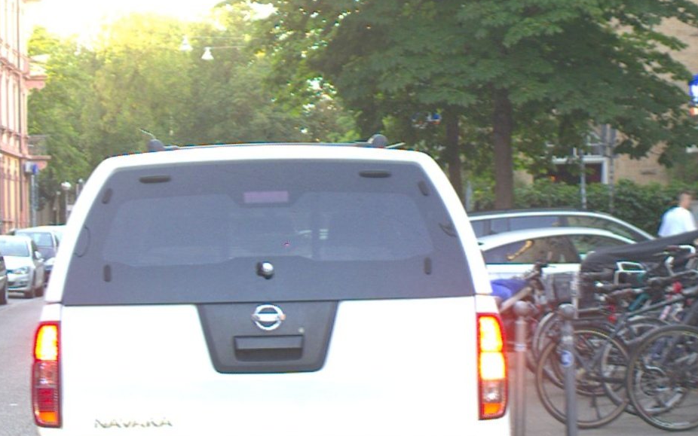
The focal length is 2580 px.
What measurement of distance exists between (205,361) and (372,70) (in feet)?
97.3

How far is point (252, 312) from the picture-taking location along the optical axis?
910 cm

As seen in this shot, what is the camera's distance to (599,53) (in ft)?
115

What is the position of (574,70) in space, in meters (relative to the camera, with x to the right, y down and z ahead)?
(2.95, -1.93, 34.16)

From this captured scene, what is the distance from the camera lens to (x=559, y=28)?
33574mm

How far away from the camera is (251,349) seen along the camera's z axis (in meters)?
9.04

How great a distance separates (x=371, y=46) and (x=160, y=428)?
27.9 metres

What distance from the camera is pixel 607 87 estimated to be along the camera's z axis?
34688 millimetres

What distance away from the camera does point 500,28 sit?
114ft

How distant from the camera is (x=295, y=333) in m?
9.14

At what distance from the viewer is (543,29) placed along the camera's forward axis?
3372 centimetres

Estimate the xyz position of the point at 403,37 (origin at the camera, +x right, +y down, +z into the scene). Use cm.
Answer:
(76, -250, 3604)

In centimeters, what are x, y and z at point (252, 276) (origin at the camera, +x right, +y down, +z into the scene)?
(-34, 21, 911)

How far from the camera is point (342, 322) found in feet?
29.7
